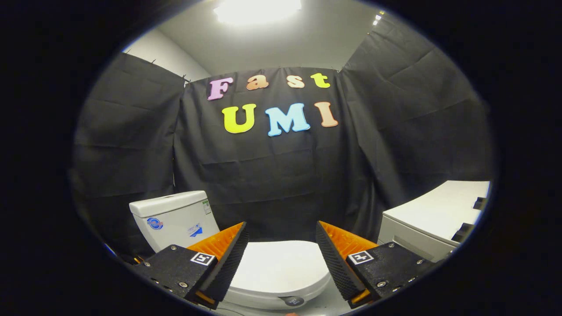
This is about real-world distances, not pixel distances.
Query: need distance the point at (284,87) to the point at (203,110)
Tell me briefly.
Result: Looks like 34.3 in.
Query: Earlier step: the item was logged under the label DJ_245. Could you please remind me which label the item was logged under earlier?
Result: DJ_245
Query: Could you tell me how far apart the black cloth wall @ (272,184) and the white ceramic cistern @ (173,217) really are? Tell me briefly.
Result: Around 33.0 in.
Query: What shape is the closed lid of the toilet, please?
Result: Rounded oval
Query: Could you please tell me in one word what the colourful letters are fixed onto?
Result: Curtain
Query: What's the z-distance of the white ceramic cistern @ (173,217) from the camera? Tell me briefly.
Result: It's about 13.0 in away.
Query: Say which is nearer to the lens: the black cloth wall @ (272,184) or the point at (380,136). Tell me briefly.
Result: The point at (380,136), I think.
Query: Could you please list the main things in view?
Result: Toilet, white cabinet, black curtains, colourful letters, ceiling light, gripper fingers
